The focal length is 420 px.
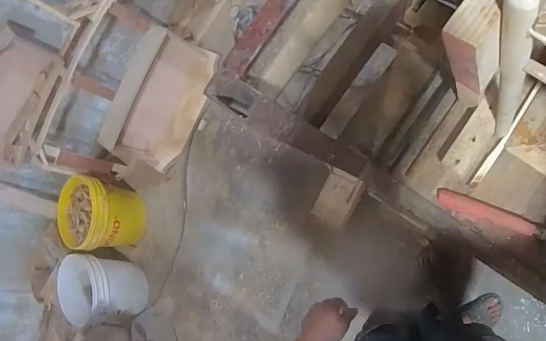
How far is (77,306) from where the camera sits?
5.432 feet

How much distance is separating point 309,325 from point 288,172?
104.5 centimetres

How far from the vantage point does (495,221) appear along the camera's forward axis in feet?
2.374

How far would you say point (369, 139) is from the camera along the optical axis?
89.4cm

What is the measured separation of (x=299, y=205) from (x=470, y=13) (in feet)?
4.071

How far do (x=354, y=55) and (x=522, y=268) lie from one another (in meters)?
0.546

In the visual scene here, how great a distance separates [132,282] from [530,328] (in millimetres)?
1613

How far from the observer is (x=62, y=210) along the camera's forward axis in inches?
66.77

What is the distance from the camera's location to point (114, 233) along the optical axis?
1792 mm

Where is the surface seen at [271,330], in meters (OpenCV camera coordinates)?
(-0.027, 0.609, 1.524)

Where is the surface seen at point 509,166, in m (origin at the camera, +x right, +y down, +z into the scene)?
(0.458, -0.010, 0.716)

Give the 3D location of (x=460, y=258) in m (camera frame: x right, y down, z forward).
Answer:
(0.574, 0.277, 1.178)

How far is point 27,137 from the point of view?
1601 mm

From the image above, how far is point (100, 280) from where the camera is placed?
5.208ft

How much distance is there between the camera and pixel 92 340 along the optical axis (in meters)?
1.671

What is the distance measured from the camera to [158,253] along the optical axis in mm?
1903
